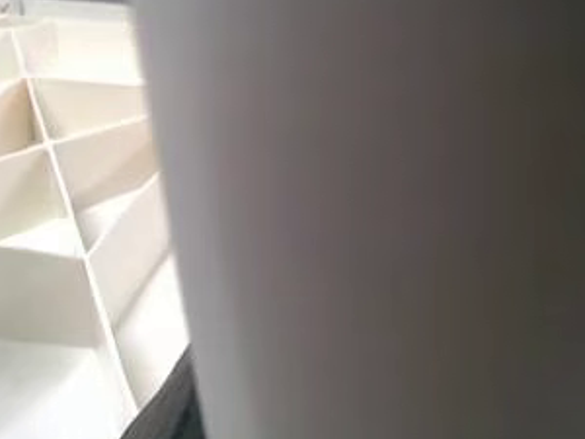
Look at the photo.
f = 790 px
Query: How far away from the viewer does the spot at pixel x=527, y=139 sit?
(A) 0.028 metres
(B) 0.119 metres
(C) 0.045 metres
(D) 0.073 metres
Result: (C)
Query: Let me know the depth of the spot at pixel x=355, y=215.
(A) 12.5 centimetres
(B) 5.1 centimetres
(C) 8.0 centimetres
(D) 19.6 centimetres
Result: (B)
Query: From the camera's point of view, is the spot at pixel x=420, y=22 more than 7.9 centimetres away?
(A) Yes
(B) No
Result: (B)
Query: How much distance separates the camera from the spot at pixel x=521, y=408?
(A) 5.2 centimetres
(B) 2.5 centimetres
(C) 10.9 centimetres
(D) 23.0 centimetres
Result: (A)
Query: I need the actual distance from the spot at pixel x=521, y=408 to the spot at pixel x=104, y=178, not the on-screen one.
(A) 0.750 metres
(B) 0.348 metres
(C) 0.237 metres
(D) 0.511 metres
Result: (B)
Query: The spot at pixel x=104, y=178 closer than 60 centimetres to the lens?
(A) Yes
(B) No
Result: (A)
